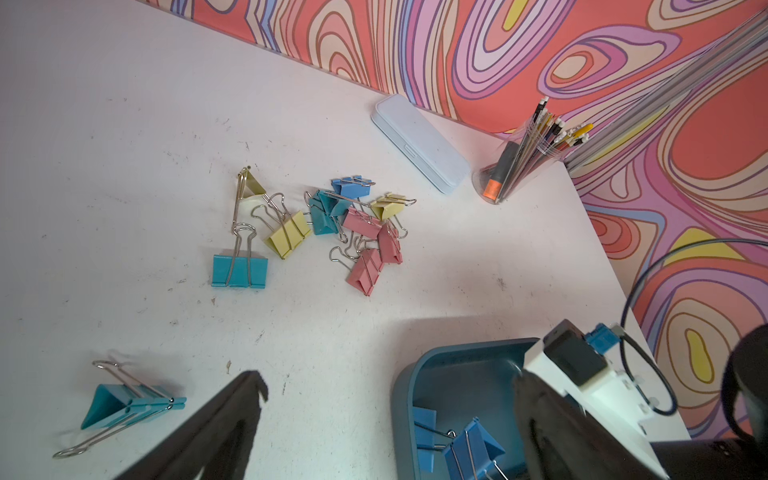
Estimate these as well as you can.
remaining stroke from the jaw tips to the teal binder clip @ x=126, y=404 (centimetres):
5.4
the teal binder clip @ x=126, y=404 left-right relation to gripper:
left
